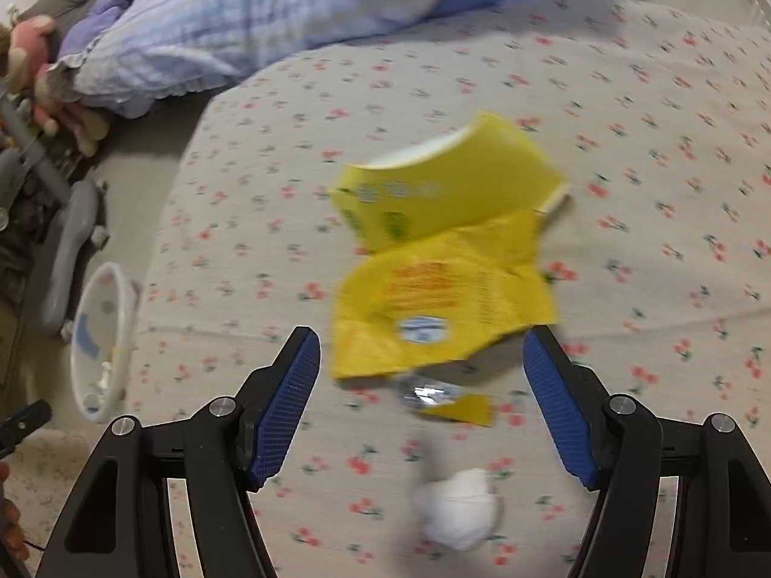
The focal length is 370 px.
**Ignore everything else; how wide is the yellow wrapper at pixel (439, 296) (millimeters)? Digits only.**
64

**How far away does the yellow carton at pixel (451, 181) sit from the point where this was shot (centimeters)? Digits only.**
17.4

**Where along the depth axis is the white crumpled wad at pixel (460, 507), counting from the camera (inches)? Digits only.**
5.4

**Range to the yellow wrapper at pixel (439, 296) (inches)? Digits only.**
7.0

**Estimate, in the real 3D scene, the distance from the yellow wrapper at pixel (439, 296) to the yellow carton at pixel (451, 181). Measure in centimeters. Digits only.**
5.5

